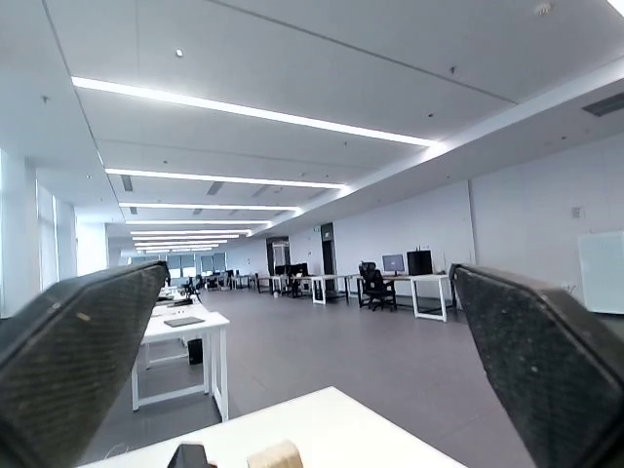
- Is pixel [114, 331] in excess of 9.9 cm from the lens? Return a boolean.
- false
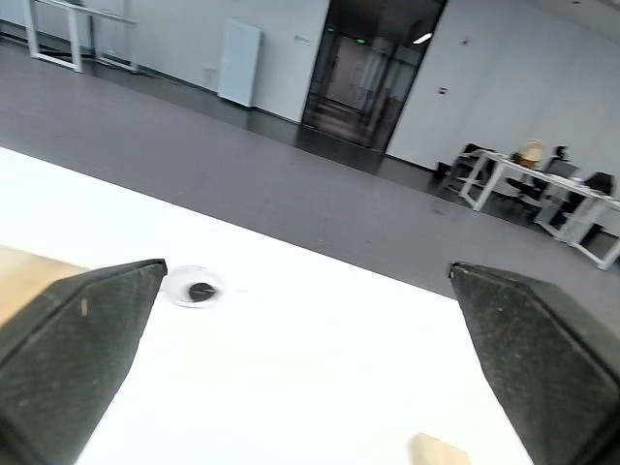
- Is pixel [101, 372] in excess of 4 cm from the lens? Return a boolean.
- true
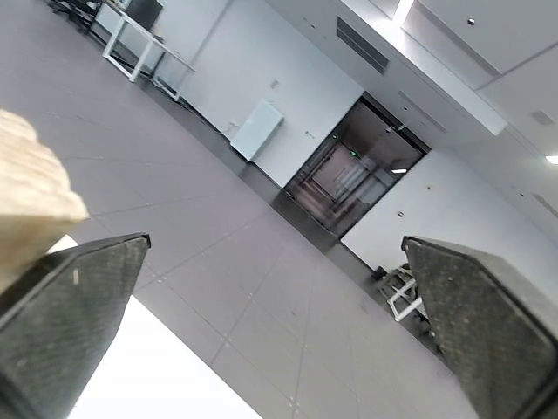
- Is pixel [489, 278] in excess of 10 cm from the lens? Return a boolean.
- false
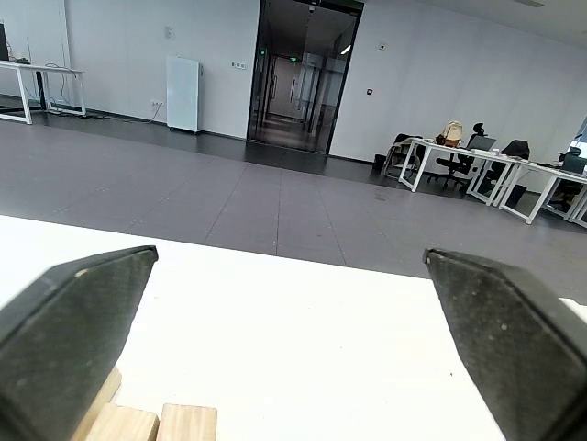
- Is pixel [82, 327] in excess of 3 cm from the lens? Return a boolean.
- true
